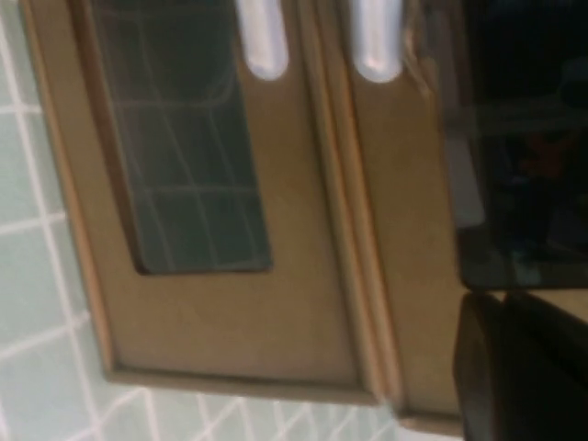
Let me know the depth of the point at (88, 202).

Roughly 25.7 centimeters.

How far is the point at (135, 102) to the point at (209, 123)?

Roughly 3.9 centimeters.

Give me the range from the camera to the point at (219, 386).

Roughly 24.3 centimeters.

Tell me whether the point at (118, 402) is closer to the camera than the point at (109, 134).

Nope.

